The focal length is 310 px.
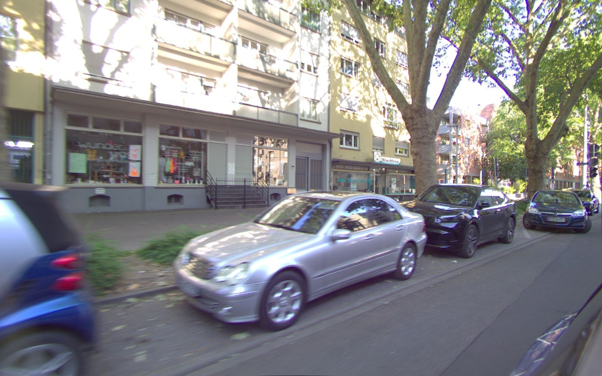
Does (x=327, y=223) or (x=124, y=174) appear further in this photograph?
(x=124, y=174)

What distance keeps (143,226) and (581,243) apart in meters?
12.8

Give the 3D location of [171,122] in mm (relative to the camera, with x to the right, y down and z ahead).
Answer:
(-6158, -2957, 15315)

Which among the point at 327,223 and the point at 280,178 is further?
the point at 280,178

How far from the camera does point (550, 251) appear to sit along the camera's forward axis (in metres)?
7.34

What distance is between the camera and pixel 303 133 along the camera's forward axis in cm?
2049

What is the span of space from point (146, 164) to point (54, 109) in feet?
13.0

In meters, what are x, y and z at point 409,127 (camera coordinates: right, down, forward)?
(4.16, -2.02, 11.55)

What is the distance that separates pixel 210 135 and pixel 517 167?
2119 inches

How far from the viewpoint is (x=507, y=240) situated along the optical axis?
8667 mm

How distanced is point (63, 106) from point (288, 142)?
1161cm

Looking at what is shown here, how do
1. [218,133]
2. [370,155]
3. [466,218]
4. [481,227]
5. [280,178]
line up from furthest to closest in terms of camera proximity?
[370,155] → [280,178] → [218,133] → [481,227] → [466,218]

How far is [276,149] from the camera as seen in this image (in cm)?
2156

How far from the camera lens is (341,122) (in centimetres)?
2342

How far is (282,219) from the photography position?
5360 millimetres

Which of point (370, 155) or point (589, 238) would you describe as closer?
point (589, 238)

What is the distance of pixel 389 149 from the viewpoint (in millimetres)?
27592

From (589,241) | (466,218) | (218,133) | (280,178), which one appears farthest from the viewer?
(280,178)

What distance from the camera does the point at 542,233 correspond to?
10192 mm

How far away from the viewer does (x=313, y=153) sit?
854 inches

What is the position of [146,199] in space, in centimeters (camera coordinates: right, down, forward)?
(-700, 66, 1451)

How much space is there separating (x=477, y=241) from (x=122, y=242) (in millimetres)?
8154

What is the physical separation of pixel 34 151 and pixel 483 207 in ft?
51.5
